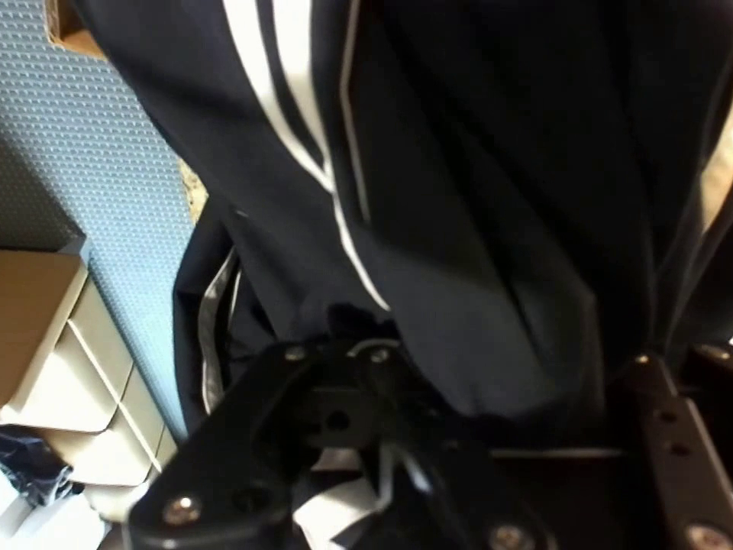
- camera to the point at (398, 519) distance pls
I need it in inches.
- 3.3 in
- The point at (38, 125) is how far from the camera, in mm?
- 1776 mm
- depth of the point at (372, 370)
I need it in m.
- 0.120 m
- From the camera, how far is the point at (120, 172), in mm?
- 1926 mm
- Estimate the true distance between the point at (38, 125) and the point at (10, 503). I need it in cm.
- 208.2 cm
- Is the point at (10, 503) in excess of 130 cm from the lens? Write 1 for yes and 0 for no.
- 1
